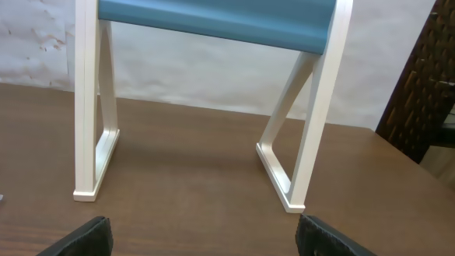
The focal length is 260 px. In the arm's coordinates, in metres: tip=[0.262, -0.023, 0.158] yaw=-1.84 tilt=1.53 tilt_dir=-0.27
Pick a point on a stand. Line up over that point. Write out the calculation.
Stand: pixel (206, 22)
Spot straight below the gripper: below the picture
Gap right in the picture ≈ -0.012 m
Gap up in the picture ≈ 0.237 m
Picture right, in the arm's axes = (cos(yaw), sin(yaw)) = (cos(-1.84), sin(-1.84)) = (-0.266, -0.964)
Picture up, in the arm's axes = (-sin(yaw), cos(yaw)) = (0.964, -0.266)
Move = gap right · picture right + gap up · picture up = -0.012 · (-0.266, -0.964) + 0.237 · (0.964, -0.266) = (0.232, -0.051) m
Goal = tip + move = (0.262, -0.023) + (0.232, -0.051) = (0.494, -0.074) m
Length of the move = √(0.232² + (-0.051)²) = 0.238 m
Lined up already (within 0.02 m)? 0.238 ≥ 0.02, so no
